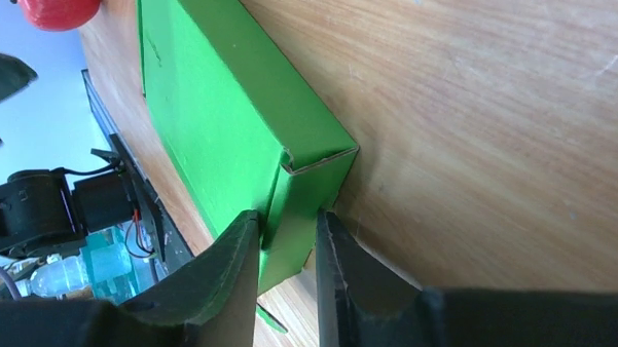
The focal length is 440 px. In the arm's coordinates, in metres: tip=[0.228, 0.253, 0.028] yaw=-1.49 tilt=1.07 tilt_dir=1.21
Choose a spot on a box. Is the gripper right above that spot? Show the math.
Box: at (262, 149)
Where the gripper would land: (320, 203)
Error right in the picture ≈ 0.004 m
Error up in the picture ≈ 0.029 m
Picture right, in the arm's axes = (cos(yaw), sin(yaw)) = (cos(-1.49), sin(-1.49)) = (0.081, -0.997)
Picture up, in the arm's axes = (-sin(yaw), cos(yaw)) = (0.997, 0.081)
Move = error right · picture right + error up · picture up = 0.004 · (0.081, -0.997) + 0.029 · (0.997, 0.081) = (0.029, -0.002) m
Target = tip + move = (0.228, 0.253) + (0.029, -0.002) = (0.257, 0.251) m
Distance to move = √(0.029² + (-0.002)²) = 0.029 m
Lined up (within 0.02 m)? 0.029 ≥ 0.02, so no
